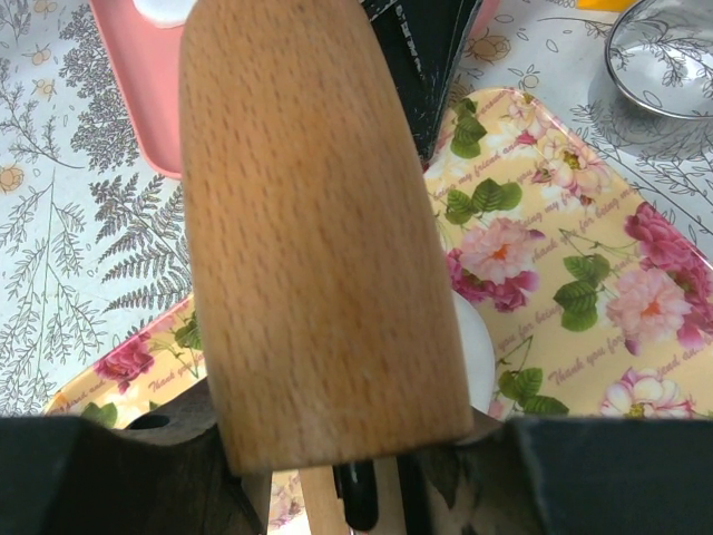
In this photo, does the spot at pixel (438, 207) lie less than 10 cm from the point the shot was taken from? (yes/no)
Answer:
no
From the camera, how far is the spot at pixel (443, 69)? (in cm) Just the number.
Answer:
21.6
How far away does the spot at pixel (267, 437) sit from the point where this was shot? (in cm) Just the number.
Answer:
6.2
Answer this for the image: the spot at pixel (583, 174) closer to the camera than the spot at pixel (289, 164)? (yes/no)
Answer:
no
Please report the distance between the lens and the spot at pixel (508, 149). (in cm) Just the number.
Answer:
24.6
